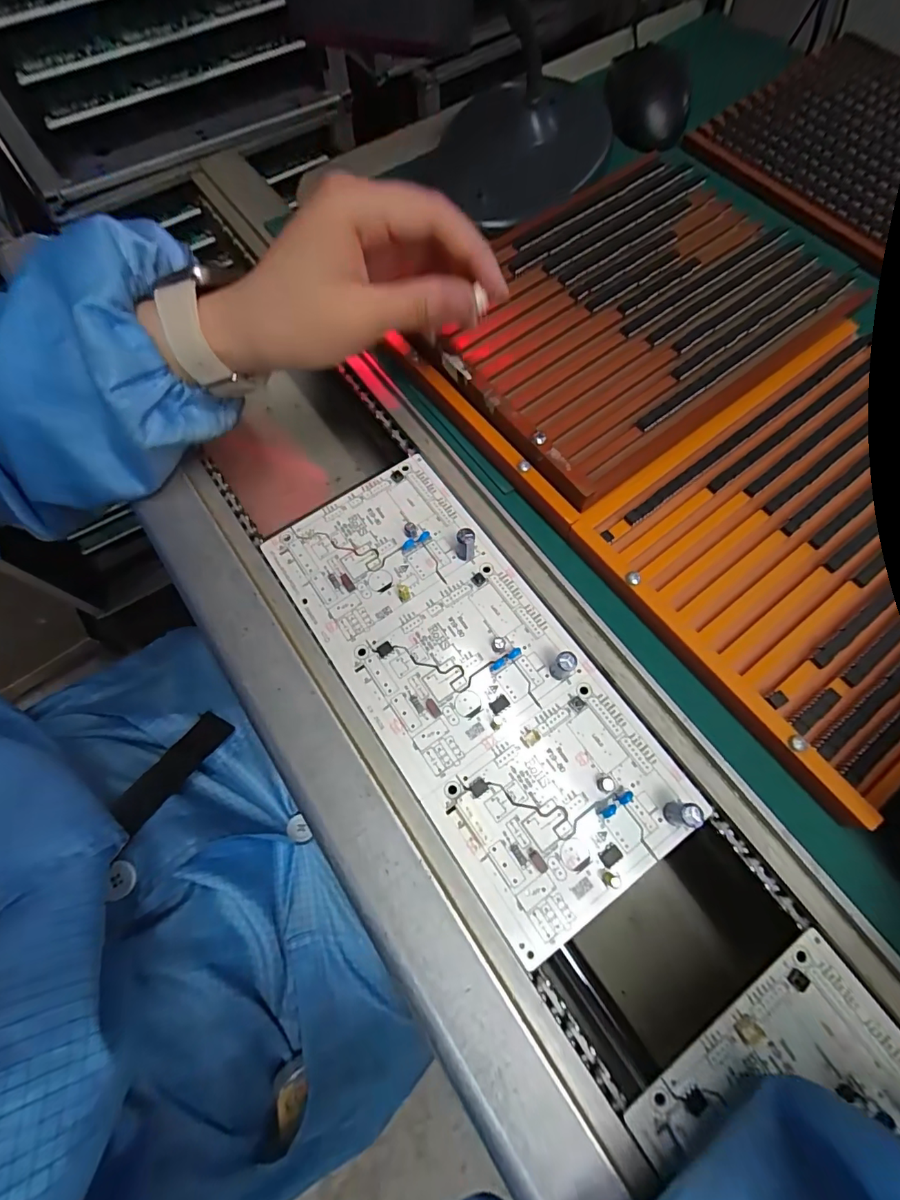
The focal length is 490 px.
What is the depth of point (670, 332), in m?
0.288
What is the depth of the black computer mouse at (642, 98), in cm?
39.9
